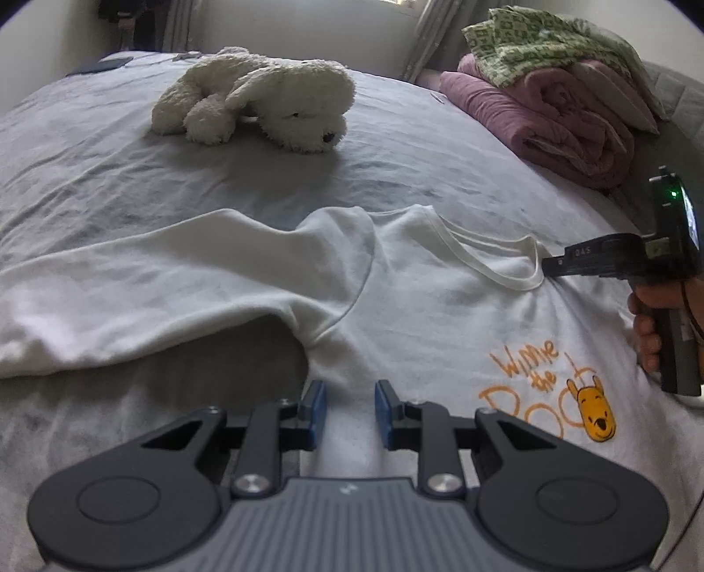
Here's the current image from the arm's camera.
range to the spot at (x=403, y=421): 10.8 cm
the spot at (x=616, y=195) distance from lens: 76.8 cm
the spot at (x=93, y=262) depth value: 17.9 cm
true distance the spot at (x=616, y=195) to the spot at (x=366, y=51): 181.0 cm
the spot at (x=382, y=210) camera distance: 31.2 cm
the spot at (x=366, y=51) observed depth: 170.4 cm
